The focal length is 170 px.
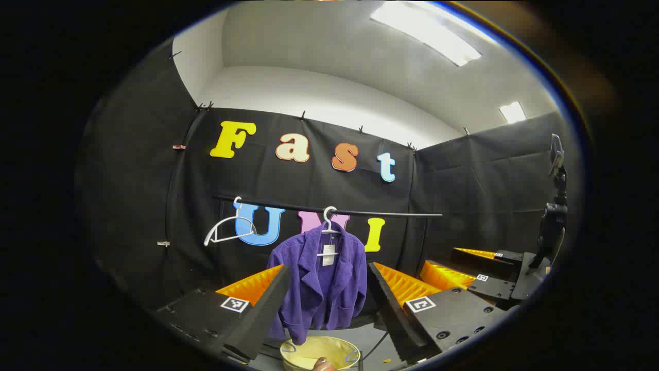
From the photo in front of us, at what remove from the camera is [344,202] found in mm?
1145

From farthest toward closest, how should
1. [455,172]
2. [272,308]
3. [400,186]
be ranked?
[400,186]
[455,172]
[272,308]

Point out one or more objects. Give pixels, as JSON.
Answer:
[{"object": "black rail", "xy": [391, 212]}, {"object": "purple jacket", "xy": [324, 288]}, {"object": "pale yellow hamper", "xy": [319, 353]}, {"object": "white hanger", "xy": [327, 220]}]

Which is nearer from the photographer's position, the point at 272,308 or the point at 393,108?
the point at 272,308

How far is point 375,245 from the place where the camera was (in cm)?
117.8

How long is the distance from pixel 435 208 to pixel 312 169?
3.016 feet

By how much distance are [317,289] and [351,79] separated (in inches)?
95.52

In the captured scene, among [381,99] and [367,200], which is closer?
[367,200]

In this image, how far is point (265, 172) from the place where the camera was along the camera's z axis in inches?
39.51

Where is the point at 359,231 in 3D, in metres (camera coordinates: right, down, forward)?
(0.224, 0.361, 1.156)

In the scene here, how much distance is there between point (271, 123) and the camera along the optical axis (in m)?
1.083

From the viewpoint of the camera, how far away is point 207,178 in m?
0.854

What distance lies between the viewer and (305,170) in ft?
3.619

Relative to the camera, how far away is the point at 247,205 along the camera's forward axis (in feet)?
3.004

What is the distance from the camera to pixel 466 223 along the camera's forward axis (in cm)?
78.1

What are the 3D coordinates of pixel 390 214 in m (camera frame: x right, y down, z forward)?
(0.210, 0.102, 0.528)

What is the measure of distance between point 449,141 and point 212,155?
1.732 m

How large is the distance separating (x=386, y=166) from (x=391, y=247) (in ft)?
2.532
